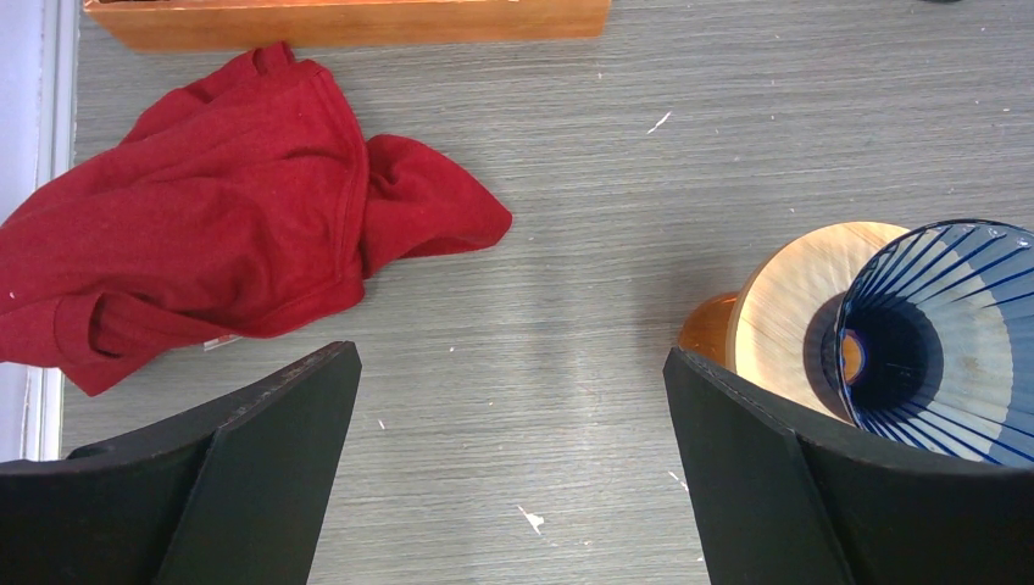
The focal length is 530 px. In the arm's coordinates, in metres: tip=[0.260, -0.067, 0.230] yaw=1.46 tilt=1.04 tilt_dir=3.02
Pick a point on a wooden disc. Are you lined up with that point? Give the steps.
Wooden disc: pixel (795, 289)
Going straight down, the gripper lands at: (508, 373)
Error right in the image: about 0.124 m
Error up in the image: about 0.033 m
Image right, in the arm's axes = (cos(yaw), sin(yaw)) = (cos(1.46), sin(1.46)) = (0.111, 0.994)
Image up, in the arm's axes = (-sin(yaw), cos(yaw)) = (-0.994, 0.111)
Move = error right * image right + error up * image up = 0.124 * (0.111, 0.994) + 0.033 * (-0.994, 0.111) = (-0.019, 0.127) m
Goal = tip + move = (0.260, -0.067) + (-0.019, 0.127) = (0.241, 0.060) m
Length of the move = sqrt((-0.019)^2 + 0.127^2) = 0.128 m
Lined up (within 0.02 m)? 0.128 >= 0.02, so no
